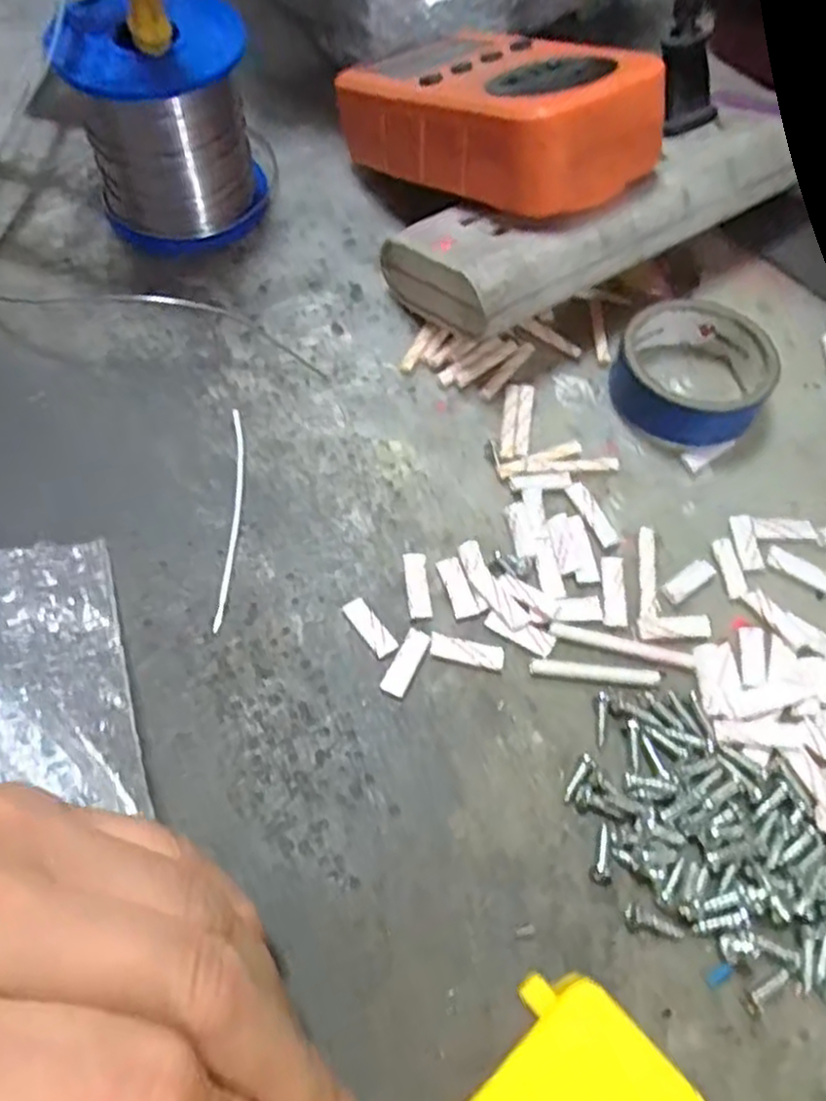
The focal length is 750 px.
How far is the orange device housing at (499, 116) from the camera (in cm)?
27.6
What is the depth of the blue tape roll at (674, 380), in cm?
26.1
